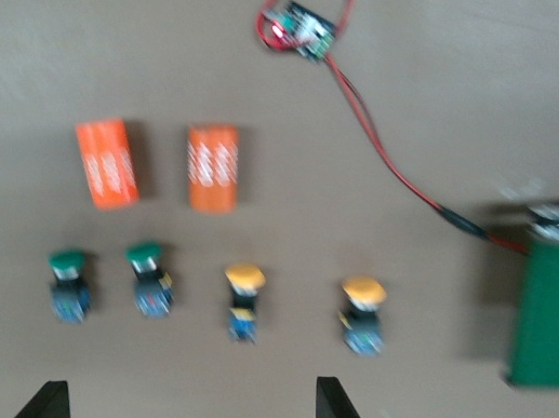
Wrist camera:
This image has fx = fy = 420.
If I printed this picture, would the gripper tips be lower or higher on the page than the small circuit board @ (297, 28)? In the picture, the gripper tips appear lower than the small circuit board @ (297, 28).
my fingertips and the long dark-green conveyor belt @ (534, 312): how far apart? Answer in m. About 0.363 m.
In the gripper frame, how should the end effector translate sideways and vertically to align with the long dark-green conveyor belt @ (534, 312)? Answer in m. Shift 0.294 m right and 0.031 m down.
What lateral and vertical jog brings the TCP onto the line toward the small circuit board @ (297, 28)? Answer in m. Correction is 0.078 m right and 0.224 m up.
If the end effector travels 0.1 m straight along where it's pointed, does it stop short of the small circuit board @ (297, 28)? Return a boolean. True
